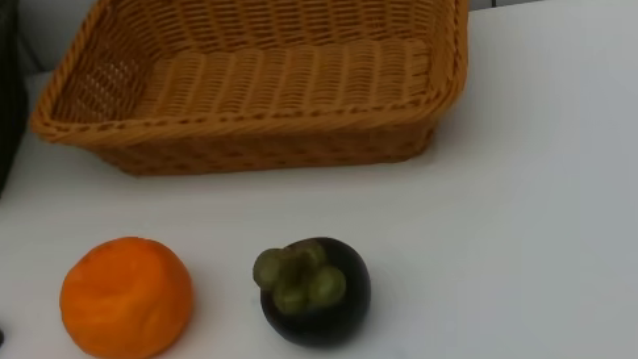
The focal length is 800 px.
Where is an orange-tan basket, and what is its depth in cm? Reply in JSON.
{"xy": [328, 65], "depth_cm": 65.5}
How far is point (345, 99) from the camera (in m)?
0.620
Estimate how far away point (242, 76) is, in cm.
65.9
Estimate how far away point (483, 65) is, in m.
0.621
